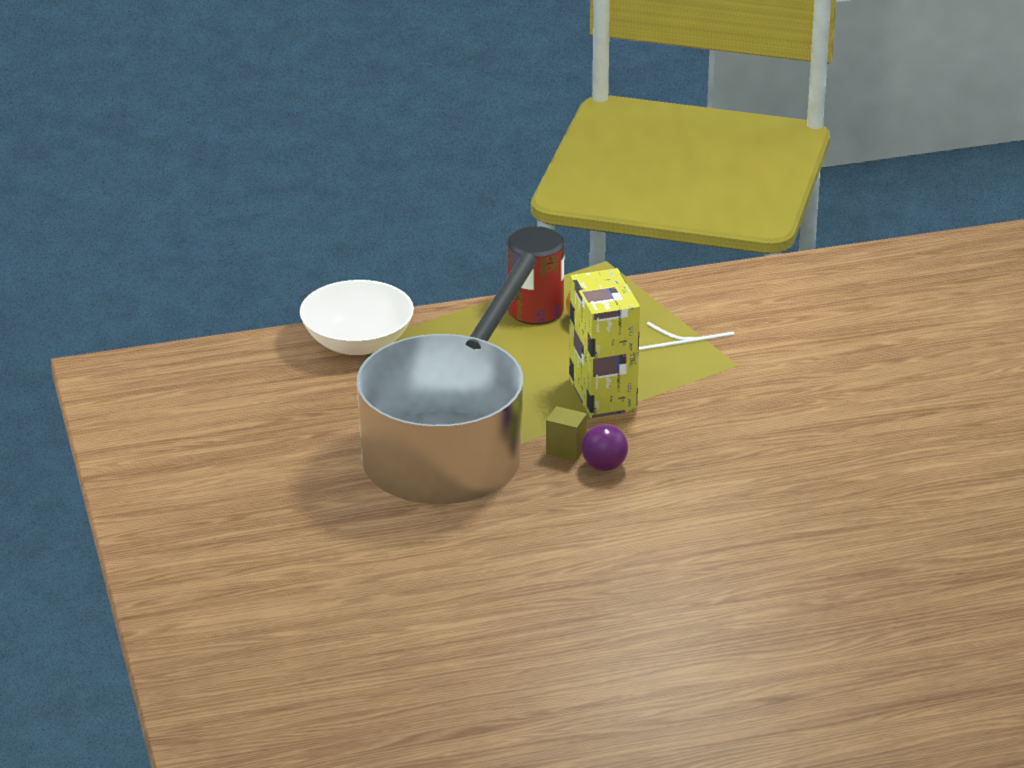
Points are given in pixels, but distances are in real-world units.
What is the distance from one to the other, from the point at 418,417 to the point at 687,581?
0.46 meters

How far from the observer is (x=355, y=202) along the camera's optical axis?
5780 millimetres

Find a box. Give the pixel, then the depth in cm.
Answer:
(604, 343), 361.9 cm

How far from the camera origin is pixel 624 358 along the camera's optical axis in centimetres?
364.0

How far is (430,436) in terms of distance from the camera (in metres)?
3.47

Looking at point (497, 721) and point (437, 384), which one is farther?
point (437, 384)

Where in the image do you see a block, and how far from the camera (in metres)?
(565, 433), 3.584 metres

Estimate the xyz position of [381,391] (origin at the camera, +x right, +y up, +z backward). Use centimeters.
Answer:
(-16.0, -0.9, -362.5)

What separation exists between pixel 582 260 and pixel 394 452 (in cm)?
213.8

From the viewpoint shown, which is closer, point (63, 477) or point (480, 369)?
point (480, 369)

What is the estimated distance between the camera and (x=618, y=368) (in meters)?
3.65

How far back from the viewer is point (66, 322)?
213.30 inches

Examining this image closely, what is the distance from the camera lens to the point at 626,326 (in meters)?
3.62

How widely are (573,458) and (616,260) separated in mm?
2028

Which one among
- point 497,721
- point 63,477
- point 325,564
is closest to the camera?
point 497,721

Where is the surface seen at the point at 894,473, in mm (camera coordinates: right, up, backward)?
(463, -108, -3578)

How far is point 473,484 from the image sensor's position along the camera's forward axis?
138.58 inches

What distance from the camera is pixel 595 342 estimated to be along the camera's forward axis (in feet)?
11.86

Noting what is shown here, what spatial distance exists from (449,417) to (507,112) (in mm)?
2488
